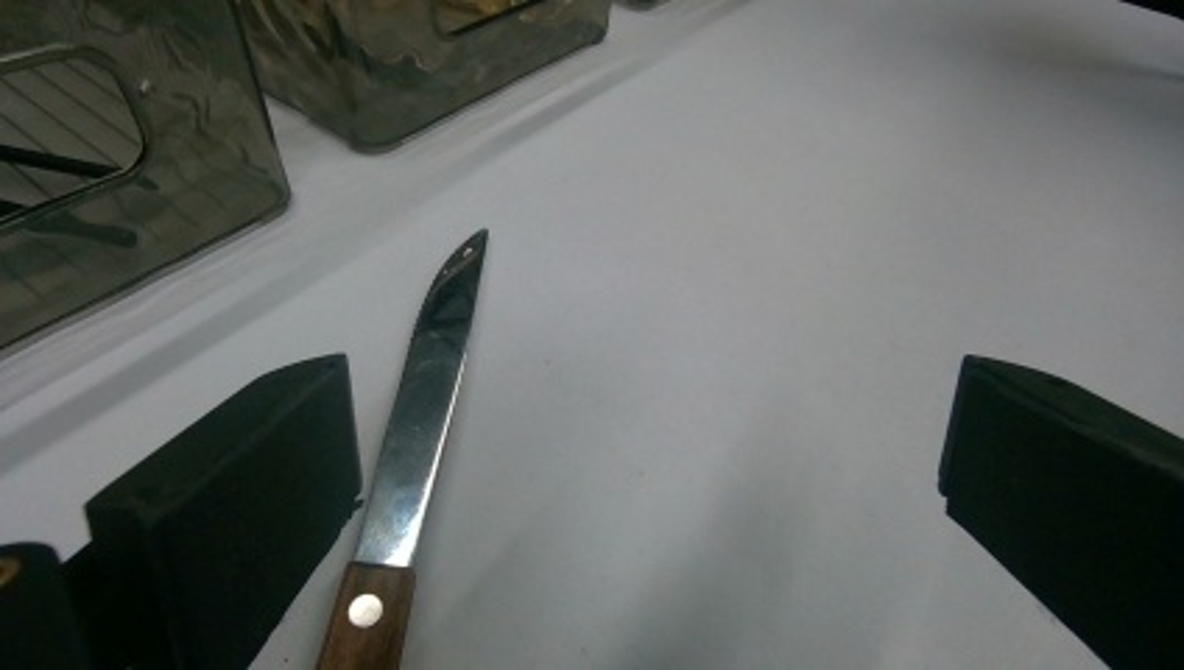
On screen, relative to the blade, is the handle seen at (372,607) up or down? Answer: Down.
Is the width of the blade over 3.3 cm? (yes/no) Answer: No.
